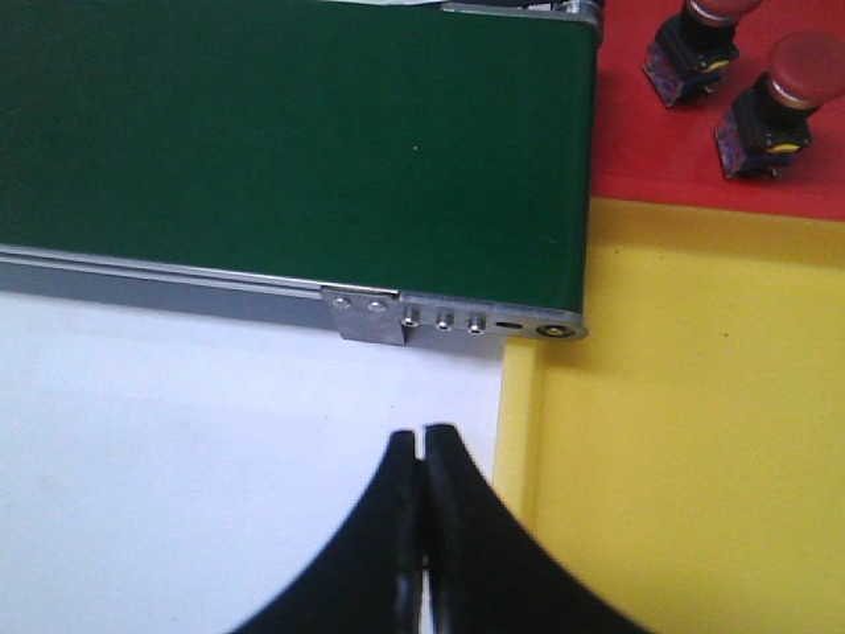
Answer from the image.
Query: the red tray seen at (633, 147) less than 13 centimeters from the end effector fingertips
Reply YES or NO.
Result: NO
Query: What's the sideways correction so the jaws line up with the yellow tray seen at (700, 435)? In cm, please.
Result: 13.1 right
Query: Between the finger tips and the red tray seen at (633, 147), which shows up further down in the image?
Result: the finger tips
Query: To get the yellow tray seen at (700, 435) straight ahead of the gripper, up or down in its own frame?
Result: down
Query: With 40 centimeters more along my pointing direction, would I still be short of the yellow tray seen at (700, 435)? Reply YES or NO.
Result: NO
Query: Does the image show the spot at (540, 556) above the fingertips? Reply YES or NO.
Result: NO
